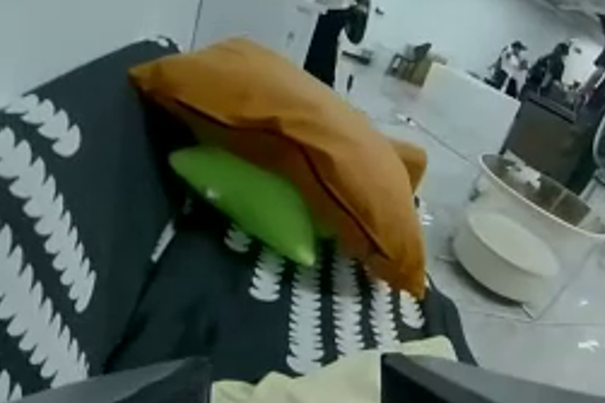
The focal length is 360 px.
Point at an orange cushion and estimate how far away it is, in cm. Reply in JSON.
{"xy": [247, 102], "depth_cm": 48.2}
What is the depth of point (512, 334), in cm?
125.3
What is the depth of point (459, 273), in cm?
152.5
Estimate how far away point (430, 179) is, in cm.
249.3
